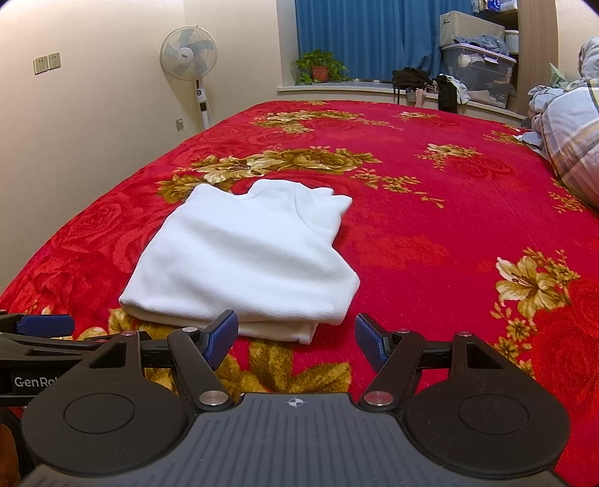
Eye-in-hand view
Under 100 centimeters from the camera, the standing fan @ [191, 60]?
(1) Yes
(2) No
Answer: 2
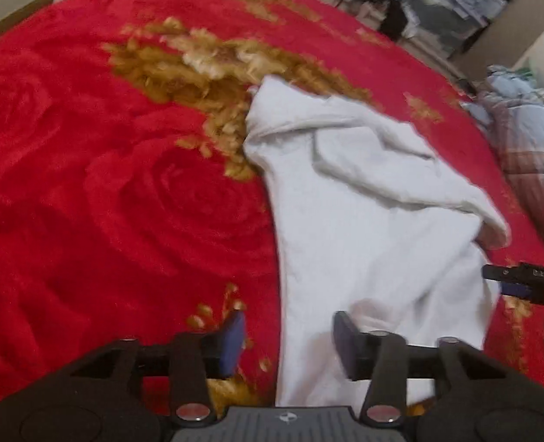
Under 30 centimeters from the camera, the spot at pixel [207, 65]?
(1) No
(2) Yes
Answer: 1
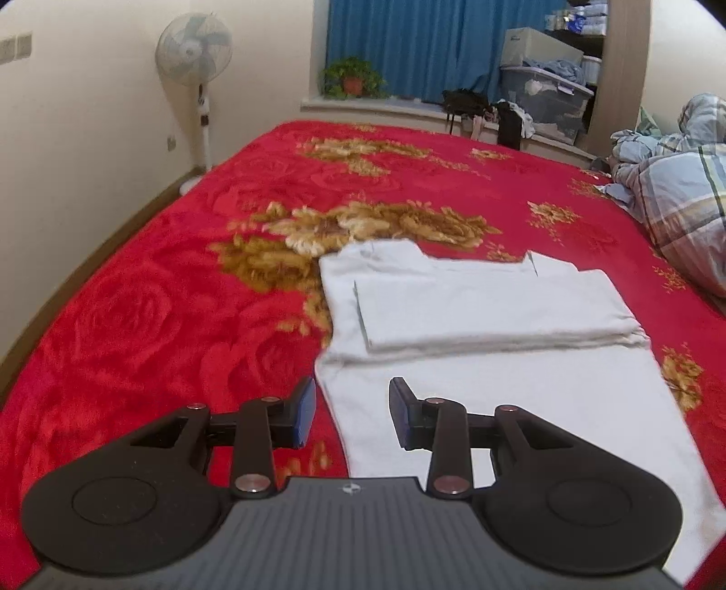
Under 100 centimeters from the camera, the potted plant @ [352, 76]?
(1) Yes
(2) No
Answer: 2
